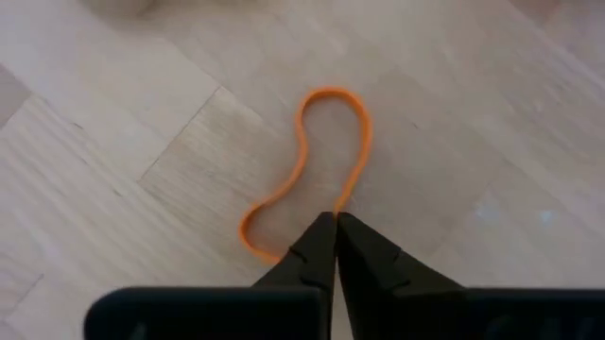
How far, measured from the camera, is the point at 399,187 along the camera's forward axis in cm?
11.4

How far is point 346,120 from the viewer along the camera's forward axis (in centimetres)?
11.4

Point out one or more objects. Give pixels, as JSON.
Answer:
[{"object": "orange rubber band", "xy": [312, 161]}]

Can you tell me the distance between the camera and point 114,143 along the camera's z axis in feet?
0.369

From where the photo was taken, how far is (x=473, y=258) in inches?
4.46

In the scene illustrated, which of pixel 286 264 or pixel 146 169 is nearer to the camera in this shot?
pixel 286 264

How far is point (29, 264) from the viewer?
0.362 feet

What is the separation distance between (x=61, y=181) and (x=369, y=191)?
11.3 centimetres

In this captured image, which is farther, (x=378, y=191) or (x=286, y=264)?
(x=378, y=191)

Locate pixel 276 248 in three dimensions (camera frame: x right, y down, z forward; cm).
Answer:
(-1.0, 2.8, 11.2)

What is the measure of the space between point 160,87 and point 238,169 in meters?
0.043

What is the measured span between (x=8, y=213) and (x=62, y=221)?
2.0cm

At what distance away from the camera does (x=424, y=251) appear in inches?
4.45

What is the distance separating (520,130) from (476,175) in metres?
0.024

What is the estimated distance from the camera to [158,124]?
4.46 inches

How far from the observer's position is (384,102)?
0.115m

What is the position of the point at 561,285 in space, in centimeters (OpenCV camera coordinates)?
(9.6, 4.3, 11.4)
